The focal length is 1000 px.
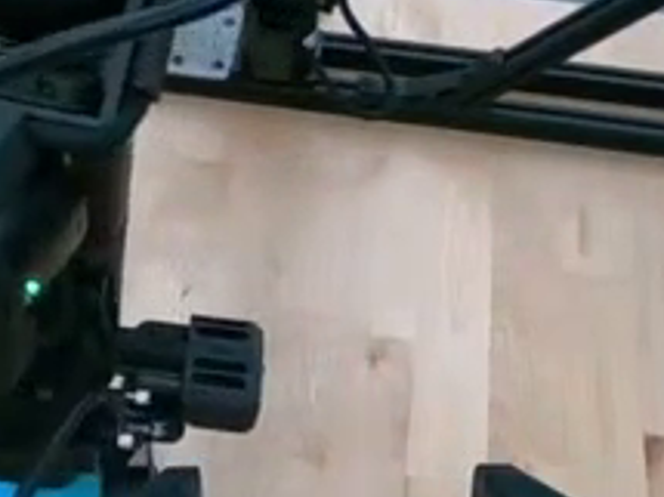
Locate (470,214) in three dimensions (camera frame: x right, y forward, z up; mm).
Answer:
(98, 732, 23)

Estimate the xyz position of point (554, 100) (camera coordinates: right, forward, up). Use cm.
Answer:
(17.2, 81.0, 11.5)

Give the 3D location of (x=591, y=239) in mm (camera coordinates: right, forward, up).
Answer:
(181, 727, 5)

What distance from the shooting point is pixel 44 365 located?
13.43 inches

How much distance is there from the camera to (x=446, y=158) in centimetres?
76.9

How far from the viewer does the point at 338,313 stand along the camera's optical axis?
2.173 ft

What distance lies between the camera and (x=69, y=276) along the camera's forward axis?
348 millimetres

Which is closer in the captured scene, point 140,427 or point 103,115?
point 103,115

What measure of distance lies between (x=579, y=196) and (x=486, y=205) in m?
0.071

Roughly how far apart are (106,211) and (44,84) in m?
0.064

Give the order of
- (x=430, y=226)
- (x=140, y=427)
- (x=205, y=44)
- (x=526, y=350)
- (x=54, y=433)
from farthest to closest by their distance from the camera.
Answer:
(x=205, y=44) > (x=430, y=226) > (x=526, y=350) > (x=140, y=427) > (x=54, y=433)

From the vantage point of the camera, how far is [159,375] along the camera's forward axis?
0.408 metres

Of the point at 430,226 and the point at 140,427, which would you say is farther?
the point at 430,226

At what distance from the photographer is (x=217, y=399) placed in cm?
39.8

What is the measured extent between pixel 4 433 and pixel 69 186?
9.4 cm

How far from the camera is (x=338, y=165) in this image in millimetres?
754

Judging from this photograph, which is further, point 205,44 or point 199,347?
point 205,44

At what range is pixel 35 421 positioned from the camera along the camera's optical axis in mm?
338

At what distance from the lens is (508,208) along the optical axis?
2.429 ft

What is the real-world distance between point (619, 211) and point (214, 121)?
0.307 m

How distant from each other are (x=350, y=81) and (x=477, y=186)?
129mm

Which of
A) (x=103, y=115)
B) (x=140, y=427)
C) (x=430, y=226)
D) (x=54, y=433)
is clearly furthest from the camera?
(x=430, y=226)

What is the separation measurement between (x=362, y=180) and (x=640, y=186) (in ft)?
0.680
